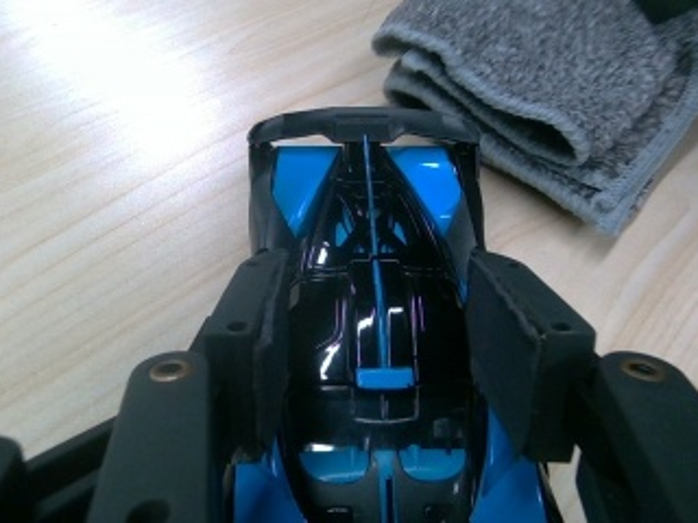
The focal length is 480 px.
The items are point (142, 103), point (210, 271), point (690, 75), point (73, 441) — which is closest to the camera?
point (73, 441)

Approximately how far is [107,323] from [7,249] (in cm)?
4.7

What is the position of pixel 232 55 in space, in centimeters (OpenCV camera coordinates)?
(-5.4, -9.6, 21.8)

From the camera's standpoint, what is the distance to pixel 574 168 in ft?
0.524

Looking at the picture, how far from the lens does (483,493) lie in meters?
0.080

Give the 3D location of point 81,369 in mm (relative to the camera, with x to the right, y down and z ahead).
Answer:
(-73, 29, 126)

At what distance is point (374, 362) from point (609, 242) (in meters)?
0.118

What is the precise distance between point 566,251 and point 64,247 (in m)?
0.165

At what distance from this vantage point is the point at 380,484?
3.13 inches

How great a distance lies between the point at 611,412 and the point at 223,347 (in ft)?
0.173

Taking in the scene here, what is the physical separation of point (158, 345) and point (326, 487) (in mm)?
74

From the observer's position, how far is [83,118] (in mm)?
186

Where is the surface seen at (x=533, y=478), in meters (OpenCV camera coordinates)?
(0.031, 0.037, 0.080)

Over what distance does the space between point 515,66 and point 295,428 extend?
136 mm

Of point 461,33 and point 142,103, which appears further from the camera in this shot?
point 142,103

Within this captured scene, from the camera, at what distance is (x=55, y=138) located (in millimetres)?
179

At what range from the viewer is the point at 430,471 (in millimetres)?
81

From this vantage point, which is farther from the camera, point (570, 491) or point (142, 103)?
point (142, 103)

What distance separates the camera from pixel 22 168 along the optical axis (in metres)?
0.168

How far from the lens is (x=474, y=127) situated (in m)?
0.130

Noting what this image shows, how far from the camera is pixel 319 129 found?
0.129 metres

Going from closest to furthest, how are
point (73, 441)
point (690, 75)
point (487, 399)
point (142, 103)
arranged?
point (73, 441) → point (487, 399) → point (690, 75) → point (142, 103)
